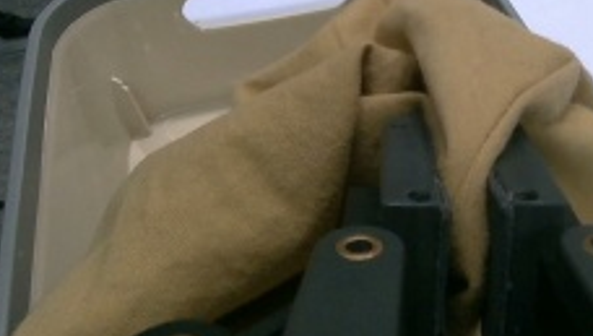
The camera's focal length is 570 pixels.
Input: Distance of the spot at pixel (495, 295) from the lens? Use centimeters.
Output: 8.0 cm
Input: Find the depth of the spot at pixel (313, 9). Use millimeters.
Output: 294 mm
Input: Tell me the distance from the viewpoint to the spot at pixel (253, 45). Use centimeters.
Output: 30.2 cm
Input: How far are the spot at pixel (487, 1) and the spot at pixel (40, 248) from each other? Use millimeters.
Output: 200 mm
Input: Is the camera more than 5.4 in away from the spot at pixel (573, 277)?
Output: nope
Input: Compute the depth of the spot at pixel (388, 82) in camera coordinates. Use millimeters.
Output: 123 mm
